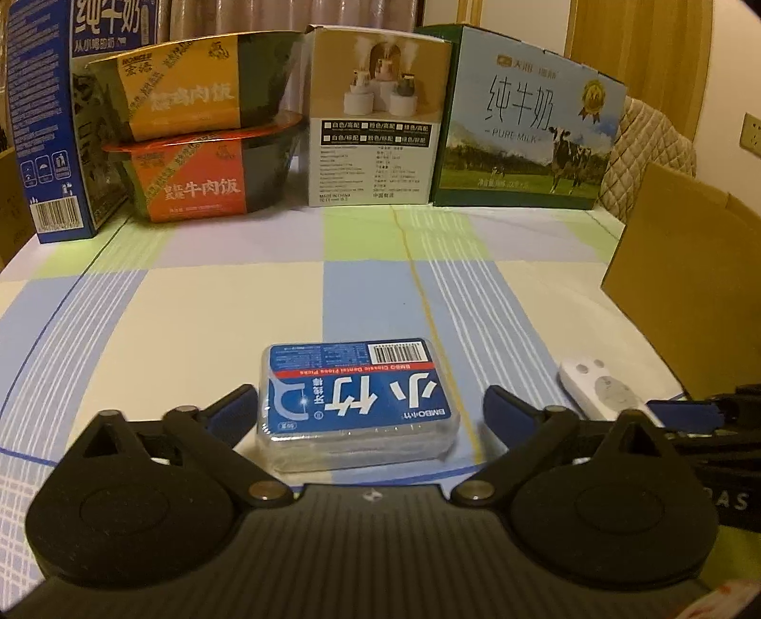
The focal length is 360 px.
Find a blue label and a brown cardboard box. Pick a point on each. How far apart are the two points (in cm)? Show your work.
Blue label: pixel (323, 387), depth ≈ 14.3 cm
Brown cardboard box: pixel (675, 250), depth ≈ 18.9 cm
Offset across the image ≈ 25.6 cm
Depth offset = 18.9 - 14.3 = 4.6 cm
Total distance = √(offset across the image² + depth offset²) = √(25.6² + 4.6²) = 26.0 cm
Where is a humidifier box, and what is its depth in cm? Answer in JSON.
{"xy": [376, 86], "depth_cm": 27.9}
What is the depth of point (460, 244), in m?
0.307
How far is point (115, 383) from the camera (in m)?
0.160
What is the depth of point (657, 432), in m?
0.067
